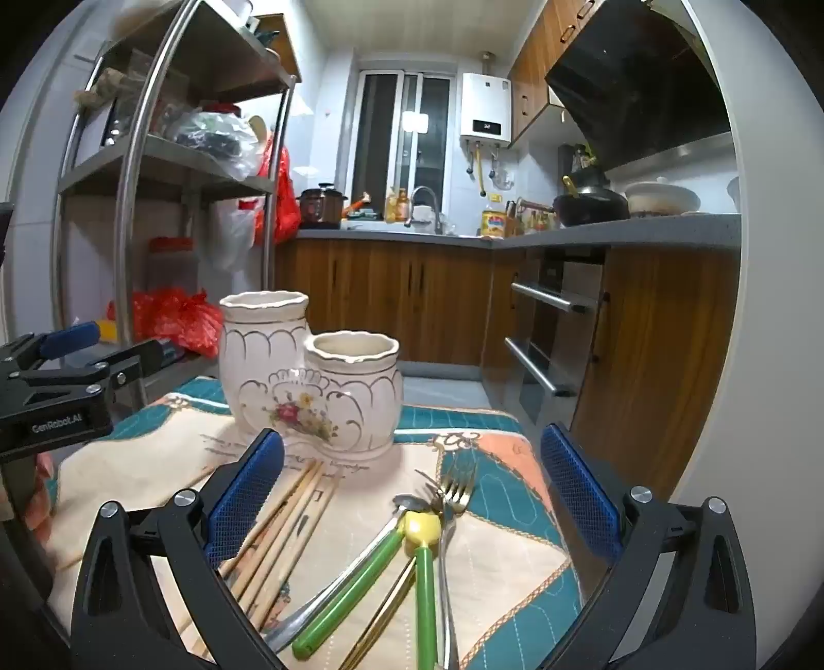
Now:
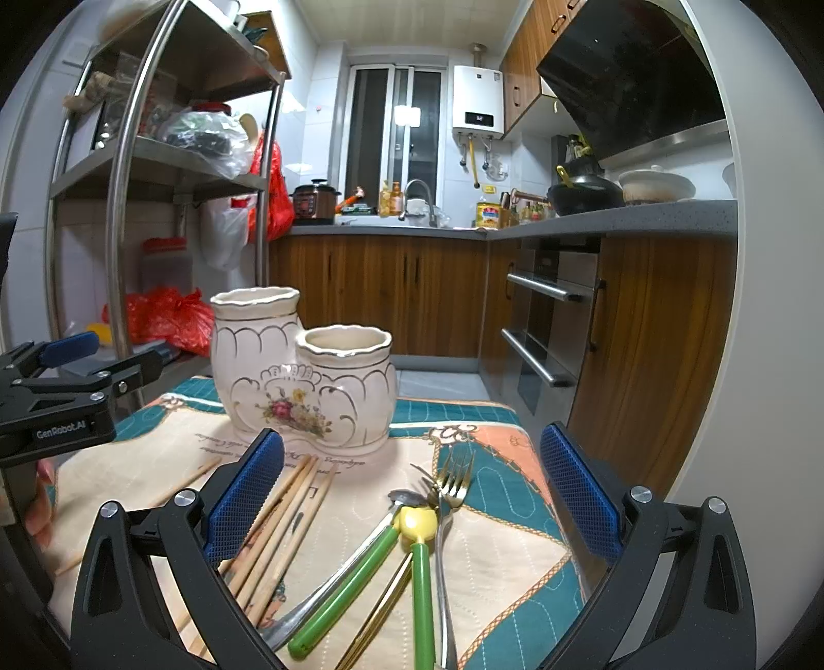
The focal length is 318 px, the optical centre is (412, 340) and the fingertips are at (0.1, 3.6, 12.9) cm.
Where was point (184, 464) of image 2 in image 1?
[188, 465]
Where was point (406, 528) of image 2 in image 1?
[410, 532]
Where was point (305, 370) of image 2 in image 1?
[313, 375]
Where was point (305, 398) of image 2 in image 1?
[312, 402]
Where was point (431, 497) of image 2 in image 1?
[435, 503]
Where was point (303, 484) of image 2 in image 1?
[308, 487]
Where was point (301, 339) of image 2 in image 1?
[309, 344]
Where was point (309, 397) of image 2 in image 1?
[316, 402]
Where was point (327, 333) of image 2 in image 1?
[336, 338]
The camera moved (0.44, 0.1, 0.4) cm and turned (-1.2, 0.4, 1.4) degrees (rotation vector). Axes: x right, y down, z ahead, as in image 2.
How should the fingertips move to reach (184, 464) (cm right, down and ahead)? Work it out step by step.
Same point in image 1: (188, 465)
Lens distortion: too large to triangulate
Depth by eye ≈ 20.8 cm
Right of the camera ≈ -19.8 cm
Down from the camera ≈ 10.8 cm
From the fingertips = (right, down, depth) − fingertips = (-19.8, 10.8, 20.8) − (0.1, 3.6, 12.9) = (-19.9, 7.2, 7.9) cm
If I closed now, would that point be between the fingertips? no
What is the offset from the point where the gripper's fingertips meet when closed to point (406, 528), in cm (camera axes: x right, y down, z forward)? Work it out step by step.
Same point in image 1: (410, 532)
Lens distortion: too large to triangulate
Depth by eye ≈ 17.1 cm
Right of the camera ≈ -0.4 cm
Down from the camera ≈ 11.5 cm
From the fingertips = (right, down, depth) − fingertips = (-0.4, 11.5, 17.1) − (0.1, 3.6, 12.9) = (-0.5, 7.9, 4.2) cm
If I closed now, would that point be between the fingertips? no
